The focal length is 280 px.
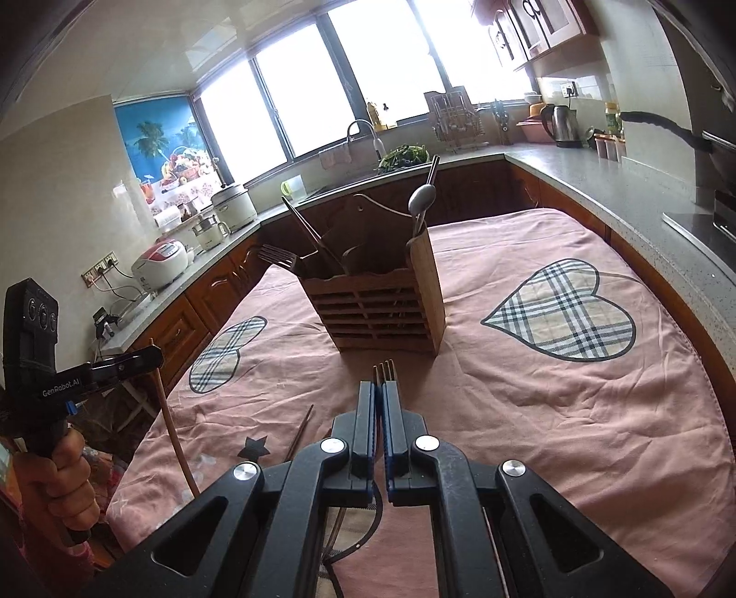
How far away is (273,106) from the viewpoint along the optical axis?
173.9 cm

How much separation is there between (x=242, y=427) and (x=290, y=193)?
1.781 m

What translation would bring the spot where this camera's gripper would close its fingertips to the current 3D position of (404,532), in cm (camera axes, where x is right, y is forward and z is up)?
(2.3, 4.6, -13.5)

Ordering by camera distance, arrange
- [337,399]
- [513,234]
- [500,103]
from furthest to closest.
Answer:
[500,103] → [513,234] → [337,399]

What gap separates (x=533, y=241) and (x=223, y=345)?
63.9 cm

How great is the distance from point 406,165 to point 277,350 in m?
1.343

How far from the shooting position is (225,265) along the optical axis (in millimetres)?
1315

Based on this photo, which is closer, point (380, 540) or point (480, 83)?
point (380, 540)

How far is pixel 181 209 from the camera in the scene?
1593 mm

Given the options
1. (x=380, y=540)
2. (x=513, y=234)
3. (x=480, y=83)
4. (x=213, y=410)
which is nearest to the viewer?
(x=380, y=540)

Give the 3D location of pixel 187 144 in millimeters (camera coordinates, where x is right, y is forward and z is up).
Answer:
(-1578, 1684, 1454)

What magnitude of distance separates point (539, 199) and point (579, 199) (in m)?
0.370

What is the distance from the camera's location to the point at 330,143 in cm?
187.1

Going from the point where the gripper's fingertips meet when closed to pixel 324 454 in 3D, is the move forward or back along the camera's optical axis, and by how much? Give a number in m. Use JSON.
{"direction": "back", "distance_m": 0.056}

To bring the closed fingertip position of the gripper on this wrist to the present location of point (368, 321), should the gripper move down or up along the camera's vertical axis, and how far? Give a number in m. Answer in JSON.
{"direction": "up", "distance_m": 0.029}

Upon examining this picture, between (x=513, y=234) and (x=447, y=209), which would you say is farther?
(x=447, y=209)

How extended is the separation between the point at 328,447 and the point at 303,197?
75.60 inches

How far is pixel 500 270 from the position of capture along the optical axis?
1.367 feet

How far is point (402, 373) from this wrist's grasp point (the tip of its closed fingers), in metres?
0.194

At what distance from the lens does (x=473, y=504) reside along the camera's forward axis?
53 millimetres

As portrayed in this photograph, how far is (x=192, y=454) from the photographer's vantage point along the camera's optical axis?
30.2 cm

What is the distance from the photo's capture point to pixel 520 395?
0.237 m

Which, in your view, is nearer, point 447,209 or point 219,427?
point 219,427

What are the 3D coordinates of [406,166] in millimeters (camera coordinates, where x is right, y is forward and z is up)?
(180, 1392, 817)

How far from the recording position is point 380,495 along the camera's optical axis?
20.8 cm

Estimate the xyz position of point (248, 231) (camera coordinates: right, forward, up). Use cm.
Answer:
(-73.2, 148.6, 48.9)

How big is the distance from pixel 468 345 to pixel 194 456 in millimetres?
391
